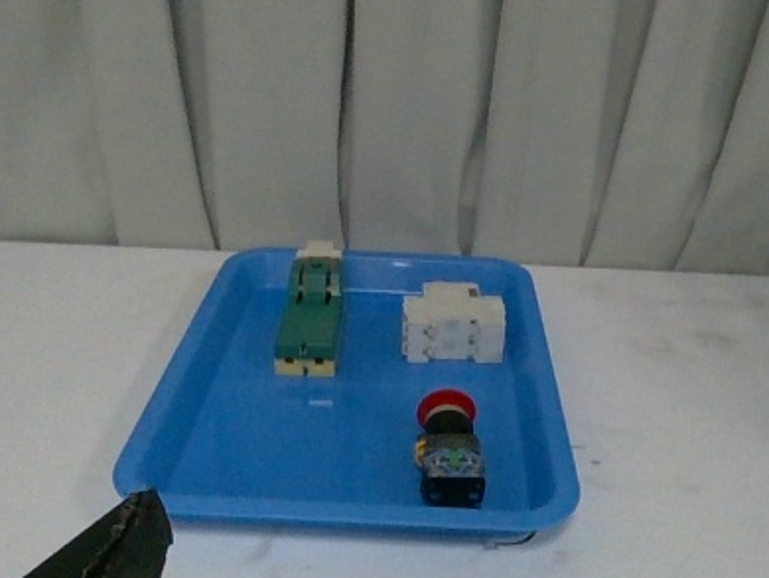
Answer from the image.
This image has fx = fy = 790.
**how far is the button at pixel (x=452, y=444) in front of gripper along the direction its pointing
Reply in plain English.**
Approx. 291 millimetres.

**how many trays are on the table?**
just one

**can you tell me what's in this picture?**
a blue tray on a white table holds a green and cream device, a white boxy module and a red-topped push button, with a pale curtain behind and a dark gripper tip in the corner.

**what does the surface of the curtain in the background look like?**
it's plain pale grey with vertical folds running down it.

